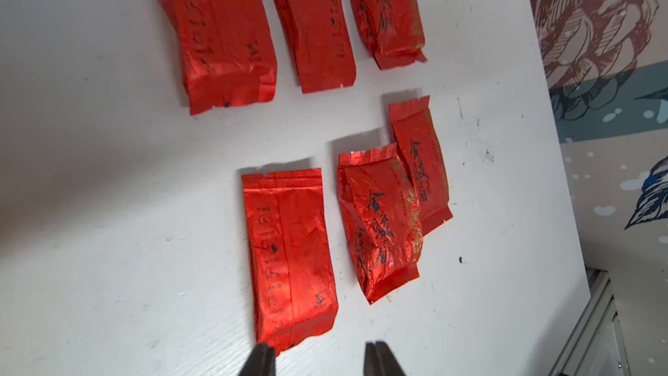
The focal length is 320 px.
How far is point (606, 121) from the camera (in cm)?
47.2
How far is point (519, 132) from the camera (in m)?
0.393
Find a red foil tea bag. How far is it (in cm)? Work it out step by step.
Pixel: (295, 296)
Opposite edges: (283, 172), (298, 342)
Size in pixels = √((298 − 283)² + (342 − 172)²) = 171 px
Physical size ≈ 10.2 cm
Depth = focal length × physical size / size in pixels = 320 × 10.2 / 171 = 19.1 cm
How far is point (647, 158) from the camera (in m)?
0.451
